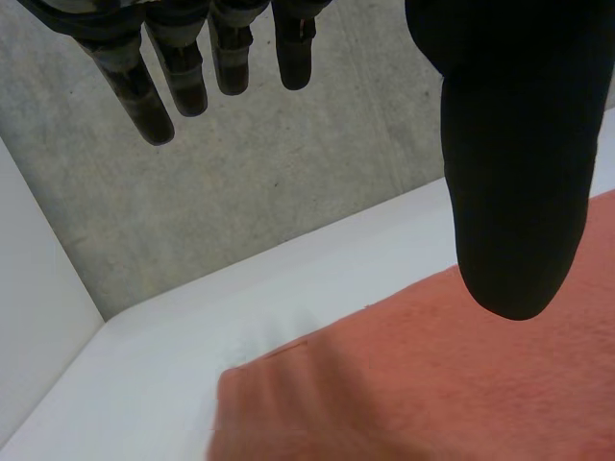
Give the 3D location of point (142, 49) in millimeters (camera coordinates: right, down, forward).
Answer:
(-255, -284, 575)

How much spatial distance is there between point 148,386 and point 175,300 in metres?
0.236

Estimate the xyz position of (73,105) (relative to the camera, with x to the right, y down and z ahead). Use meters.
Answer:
(-0.362, -0.198, 0.576)

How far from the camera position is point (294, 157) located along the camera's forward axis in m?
0.648

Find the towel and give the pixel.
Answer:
(432,384)

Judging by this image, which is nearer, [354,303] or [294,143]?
[354,303]

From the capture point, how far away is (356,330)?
12.81 inches

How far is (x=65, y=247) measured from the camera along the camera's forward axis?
2.007 ft

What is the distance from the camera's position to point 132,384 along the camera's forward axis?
379mm

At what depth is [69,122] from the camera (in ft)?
1.901

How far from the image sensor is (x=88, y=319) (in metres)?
0.584

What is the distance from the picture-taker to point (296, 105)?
631mm

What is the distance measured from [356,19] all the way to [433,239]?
410 mm

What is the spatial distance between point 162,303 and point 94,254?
149mm

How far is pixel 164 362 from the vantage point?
0.400 metres

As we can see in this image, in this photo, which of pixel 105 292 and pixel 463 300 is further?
pixel 105 292

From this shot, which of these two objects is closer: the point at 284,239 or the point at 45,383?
the point at 45,383

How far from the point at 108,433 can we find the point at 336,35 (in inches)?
24.52
